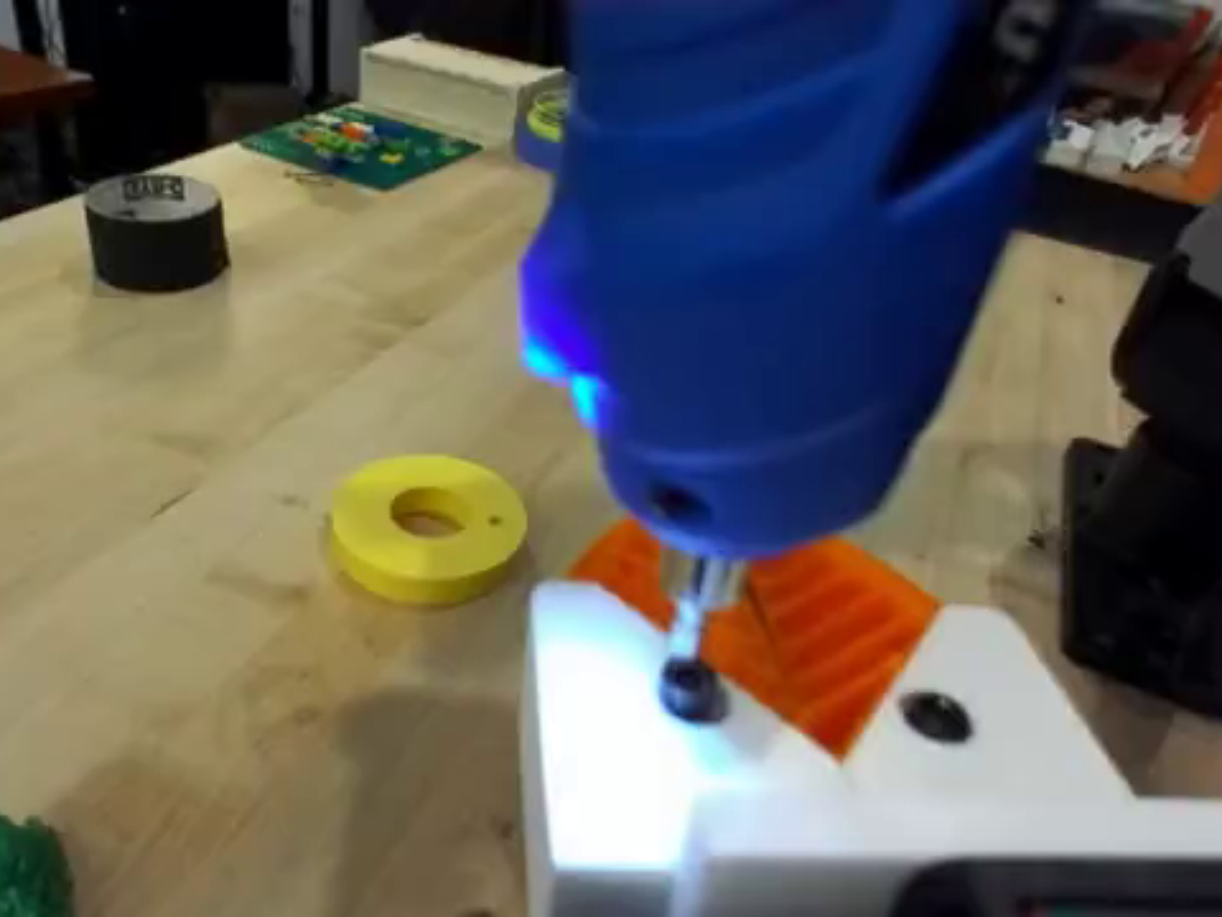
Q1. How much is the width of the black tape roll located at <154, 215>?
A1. About 8.1 centimetres

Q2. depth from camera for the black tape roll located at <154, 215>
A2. About 58.9 centimetres

